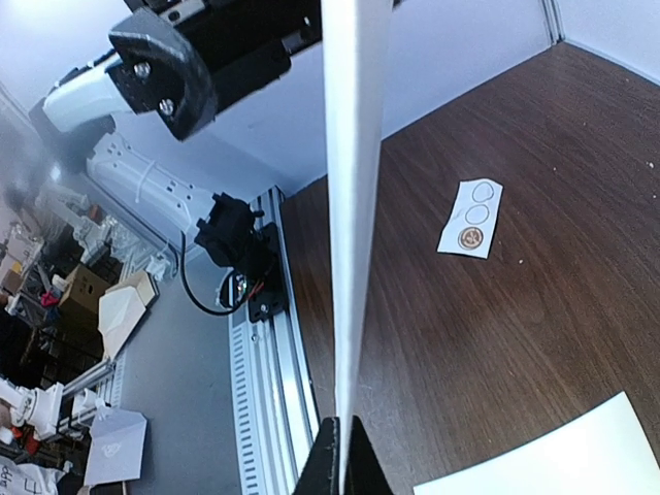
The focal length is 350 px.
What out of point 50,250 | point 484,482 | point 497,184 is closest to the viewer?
point 484,482

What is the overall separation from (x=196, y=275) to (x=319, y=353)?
37.4cm

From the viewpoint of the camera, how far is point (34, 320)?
218.7 centimetres

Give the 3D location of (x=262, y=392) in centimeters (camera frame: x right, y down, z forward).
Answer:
(-9.7, 19.6, 43.2)

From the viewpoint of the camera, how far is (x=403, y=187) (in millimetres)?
528

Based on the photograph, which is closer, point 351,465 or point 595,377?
point 351,465

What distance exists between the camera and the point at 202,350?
0.541 m

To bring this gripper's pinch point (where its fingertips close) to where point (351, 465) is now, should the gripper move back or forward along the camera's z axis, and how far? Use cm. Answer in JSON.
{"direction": "back", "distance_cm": 2.6}

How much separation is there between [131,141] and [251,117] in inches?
9.49

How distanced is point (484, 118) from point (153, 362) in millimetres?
754

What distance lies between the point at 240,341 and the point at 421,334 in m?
0.278

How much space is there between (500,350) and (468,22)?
1.948 ft

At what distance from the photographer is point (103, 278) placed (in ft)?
8.613

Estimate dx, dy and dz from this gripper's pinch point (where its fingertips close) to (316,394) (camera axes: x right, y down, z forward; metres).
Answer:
(-0.025, 0.125, 0.305)

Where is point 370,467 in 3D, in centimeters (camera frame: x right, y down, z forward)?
(0.8, 4.8, 6.5)

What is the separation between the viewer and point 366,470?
2.52 inches

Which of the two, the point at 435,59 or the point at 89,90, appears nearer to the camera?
the point at 89,90

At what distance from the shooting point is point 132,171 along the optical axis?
41.7cm

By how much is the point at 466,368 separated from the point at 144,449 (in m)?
0.532

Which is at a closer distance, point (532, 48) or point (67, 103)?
point (67, 103)

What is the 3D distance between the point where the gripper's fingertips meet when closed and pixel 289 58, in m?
0.171

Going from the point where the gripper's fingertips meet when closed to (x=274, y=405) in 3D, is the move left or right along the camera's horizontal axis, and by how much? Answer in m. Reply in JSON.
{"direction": "left", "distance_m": 0.078}

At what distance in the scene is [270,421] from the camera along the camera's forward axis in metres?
0.398

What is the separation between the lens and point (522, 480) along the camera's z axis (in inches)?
9.09

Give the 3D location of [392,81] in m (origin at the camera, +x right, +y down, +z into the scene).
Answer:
(0.107, -0.305, 0.602)

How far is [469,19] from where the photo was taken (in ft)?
1.792

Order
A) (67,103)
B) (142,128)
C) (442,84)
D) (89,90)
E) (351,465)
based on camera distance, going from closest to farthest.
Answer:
1. (351,465)
2. (89,90)
3. (67,103)
4. (142,128)
5. (442,84)
